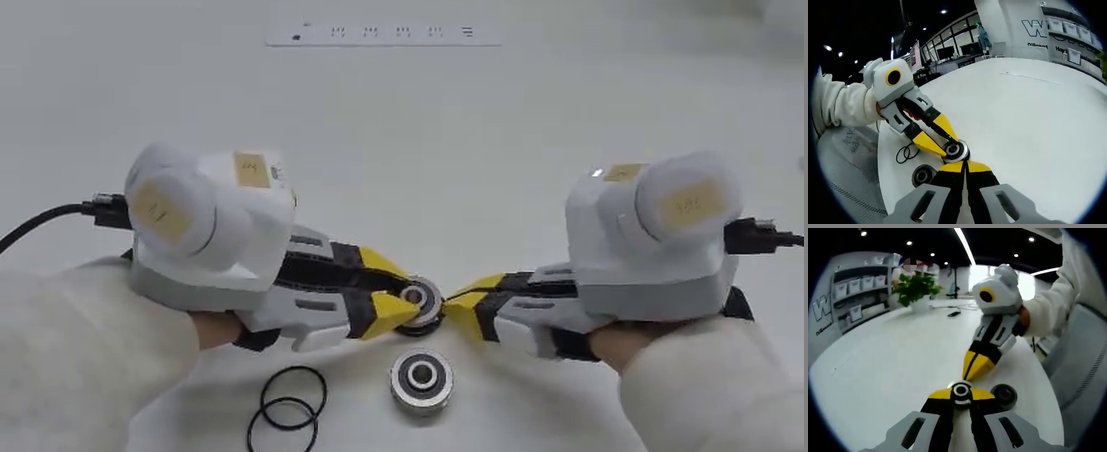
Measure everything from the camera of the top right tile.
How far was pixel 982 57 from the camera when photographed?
6.903 feet

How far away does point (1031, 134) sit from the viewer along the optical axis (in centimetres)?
13.0

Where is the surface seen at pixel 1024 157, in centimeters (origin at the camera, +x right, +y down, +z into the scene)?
(8.6, 5.9, 10.6)

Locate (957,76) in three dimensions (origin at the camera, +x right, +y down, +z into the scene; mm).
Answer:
(-25, -229, 560)

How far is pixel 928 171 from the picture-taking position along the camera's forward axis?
11.1 cm

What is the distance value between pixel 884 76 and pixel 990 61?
0.889 meters

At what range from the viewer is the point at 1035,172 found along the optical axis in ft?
0.270

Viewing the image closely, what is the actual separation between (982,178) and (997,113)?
15.2 cm

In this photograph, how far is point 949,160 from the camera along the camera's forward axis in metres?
0.122

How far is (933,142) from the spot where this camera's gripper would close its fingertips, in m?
0.050

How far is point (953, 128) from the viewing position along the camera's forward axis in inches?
7.83

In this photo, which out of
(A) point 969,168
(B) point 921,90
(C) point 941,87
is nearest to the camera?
(A) point 969,168

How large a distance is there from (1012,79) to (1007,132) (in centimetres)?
26.3

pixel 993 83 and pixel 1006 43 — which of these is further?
pixel 1006 43

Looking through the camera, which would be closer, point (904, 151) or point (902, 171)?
point (902, 171)

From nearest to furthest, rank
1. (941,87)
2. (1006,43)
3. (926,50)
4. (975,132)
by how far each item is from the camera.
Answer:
(975,132)
(941,87)
(1006,43)
(926,50)

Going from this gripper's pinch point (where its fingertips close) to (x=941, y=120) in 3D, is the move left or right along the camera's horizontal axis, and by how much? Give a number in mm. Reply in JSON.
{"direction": "left", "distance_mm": 34}

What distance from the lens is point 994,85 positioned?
31.3 centimetres

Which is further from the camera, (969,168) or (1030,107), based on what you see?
(1030,107)

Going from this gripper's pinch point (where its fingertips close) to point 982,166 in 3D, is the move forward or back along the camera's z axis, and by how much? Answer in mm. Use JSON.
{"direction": "back", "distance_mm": 36}

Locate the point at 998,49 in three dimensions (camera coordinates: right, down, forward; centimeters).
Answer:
(85.1, -151.9, 183.4)

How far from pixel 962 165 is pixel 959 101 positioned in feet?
0.700

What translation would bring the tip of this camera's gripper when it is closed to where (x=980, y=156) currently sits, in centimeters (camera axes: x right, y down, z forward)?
(2.4, -0.1, 0.6)

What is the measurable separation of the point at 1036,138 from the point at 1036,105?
0.098 metres

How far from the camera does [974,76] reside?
0.466m

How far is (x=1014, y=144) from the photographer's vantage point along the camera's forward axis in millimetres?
129

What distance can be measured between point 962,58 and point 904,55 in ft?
13.803
